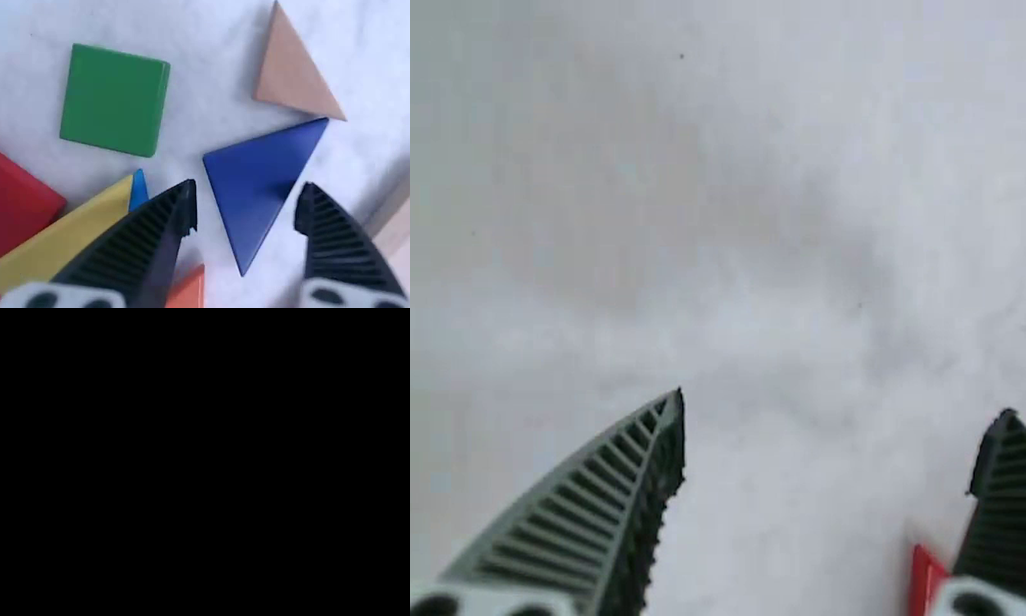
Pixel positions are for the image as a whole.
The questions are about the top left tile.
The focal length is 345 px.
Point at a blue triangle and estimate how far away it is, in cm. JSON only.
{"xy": [262, 169], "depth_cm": 12.9}
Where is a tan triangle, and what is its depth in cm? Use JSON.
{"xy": [290, 72], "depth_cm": 11.9}
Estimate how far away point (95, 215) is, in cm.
12.0
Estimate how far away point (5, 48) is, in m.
0.127
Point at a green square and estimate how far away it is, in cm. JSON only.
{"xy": [113, 100], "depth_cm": 12.3}
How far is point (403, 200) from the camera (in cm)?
12.6
